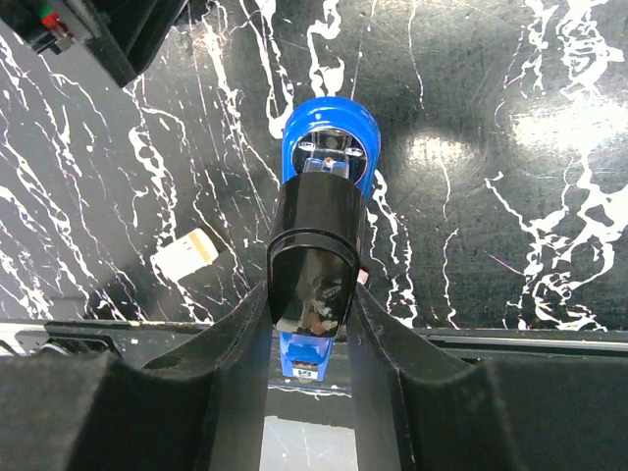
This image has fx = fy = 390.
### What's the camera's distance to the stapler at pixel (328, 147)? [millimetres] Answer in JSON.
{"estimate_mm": 137}

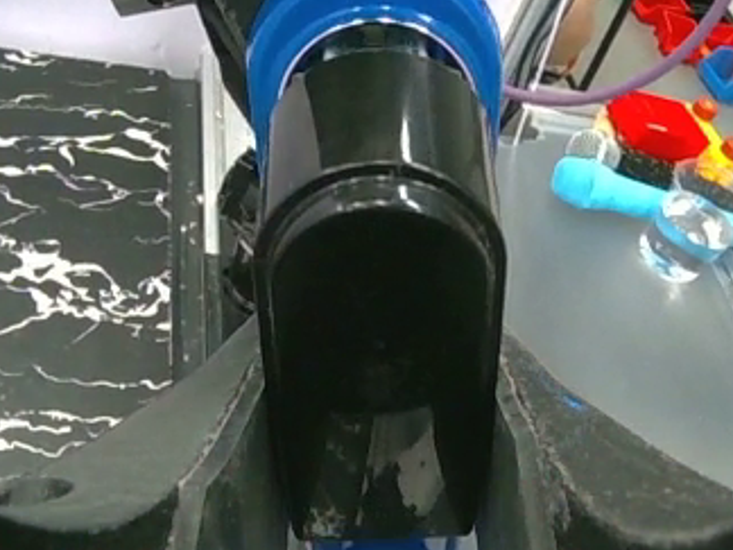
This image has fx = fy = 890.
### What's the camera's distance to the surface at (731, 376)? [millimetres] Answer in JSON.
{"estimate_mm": 788}

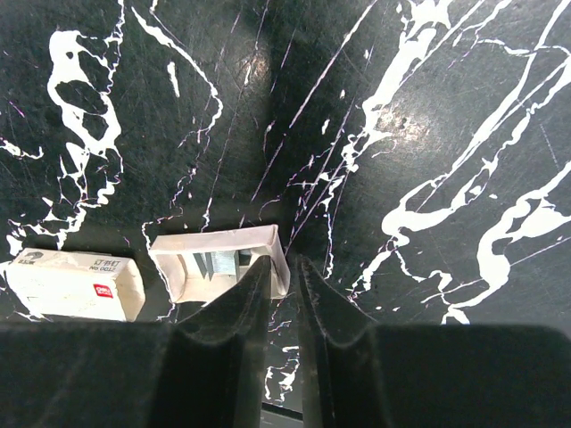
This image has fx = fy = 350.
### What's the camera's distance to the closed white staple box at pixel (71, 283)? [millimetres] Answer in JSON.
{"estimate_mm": 158}

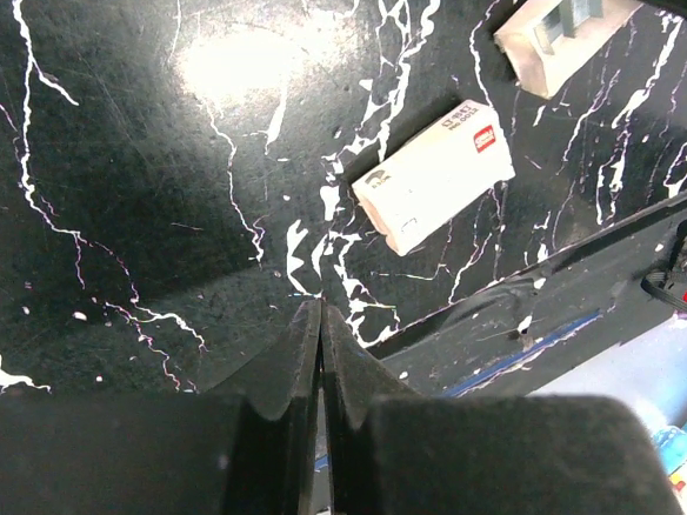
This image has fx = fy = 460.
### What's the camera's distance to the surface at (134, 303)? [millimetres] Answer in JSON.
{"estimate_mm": 154}

